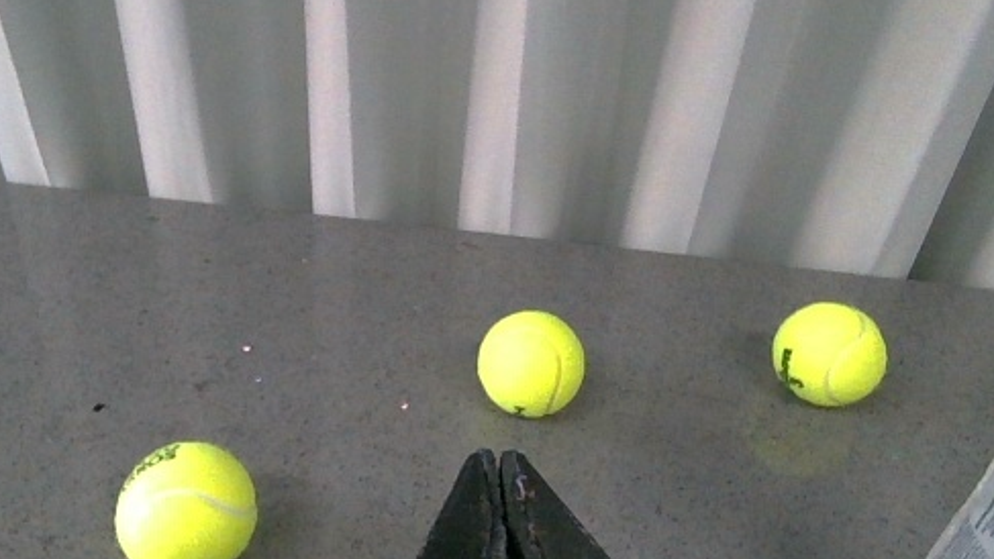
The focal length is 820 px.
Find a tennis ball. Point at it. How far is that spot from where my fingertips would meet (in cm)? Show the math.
Where the fingertips would meet: pixel (480, 485), depth ≈ 10.2 cm
Tennis ball: pixel (186, 506), depth ≈ 37.7 cm
Ahead = object depth - fingertip depth = 37.7 - 10.2 = 27.5 cm
Right of the fingertips ≈ -11.2 cm
Down from the fingertips ≈ 6.8 cm
Total distance = sqrt(ahead^2 + right^2 + down^2) = sqrt(27.5^2 + (-11.2)^2 + 6.8^2) = 30.5 cm
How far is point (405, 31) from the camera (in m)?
0.64
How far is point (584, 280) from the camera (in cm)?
67.8
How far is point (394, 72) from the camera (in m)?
0.66
